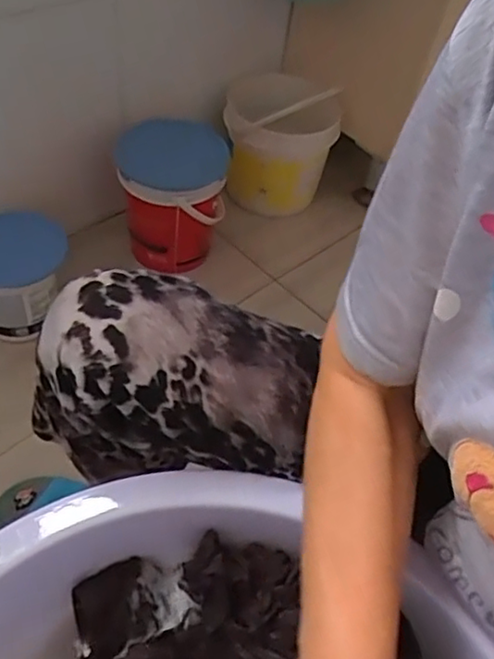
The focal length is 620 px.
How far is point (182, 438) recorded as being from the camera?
42.5 centimetres

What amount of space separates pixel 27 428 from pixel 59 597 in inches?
17.56

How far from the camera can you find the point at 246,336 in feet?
1.38

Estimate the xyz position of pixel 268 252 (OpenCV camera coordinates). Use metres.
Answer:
(0.041, -0.145, 1.154)

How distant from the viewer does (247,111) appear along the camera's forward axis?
1052 millimetres

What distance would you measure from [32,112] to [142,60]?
0.22 m

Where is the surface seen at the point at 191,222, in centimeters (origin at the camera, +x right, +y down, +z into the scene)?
(-8.9, -17.1, 97.8)

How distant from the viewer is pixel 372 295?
1.089ft

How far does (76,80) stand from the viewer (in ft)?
3.27

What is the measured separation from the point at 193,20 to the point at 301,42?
260 mm

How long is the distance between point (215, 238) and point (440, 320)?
0.82 meters

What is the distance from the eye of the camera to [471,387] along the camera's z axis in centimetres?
27.5

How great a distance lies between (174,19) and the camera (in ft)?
3.40

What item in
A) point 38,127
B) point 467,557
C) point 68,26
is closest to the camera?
point 467,557

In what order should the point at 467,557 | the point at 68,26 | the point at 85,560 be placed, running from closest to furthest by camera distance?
the point at 467,557 → the point at 85,560 → the point at 68,26

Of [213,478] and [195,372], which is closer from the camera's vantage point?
[195,372]

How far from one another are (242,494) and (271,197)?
2.639 feet

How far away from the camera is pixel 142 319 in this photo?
391mm

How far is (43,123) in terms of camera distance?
1060mm

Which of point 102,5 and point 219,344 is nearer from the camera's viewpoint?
point 219,344

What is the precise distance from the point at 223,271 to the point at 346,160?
335 mm

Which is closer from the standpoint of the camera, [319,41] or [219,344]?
[219,344]

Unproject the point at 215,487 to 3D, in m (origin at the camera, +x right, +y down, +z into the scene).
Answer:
(-0.022, 0.109, 0.441)
